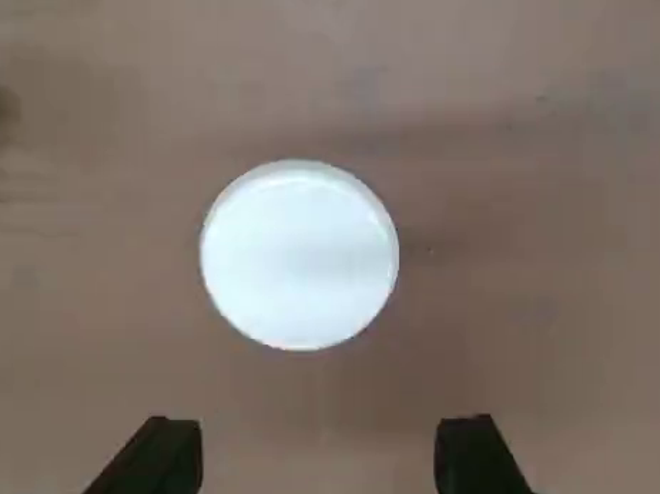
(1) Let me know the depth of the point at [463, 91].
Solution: 46.3 cm
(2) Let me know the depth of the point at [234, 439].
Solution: 59.0 cm
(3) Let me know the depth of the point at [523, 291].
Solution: 51.4 cm
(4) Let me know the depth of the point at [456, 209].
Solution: 49.4 cm
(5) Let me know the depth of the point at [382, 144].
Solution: 48.2 cm
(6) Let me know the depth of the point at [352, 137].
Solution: 48.2 cm
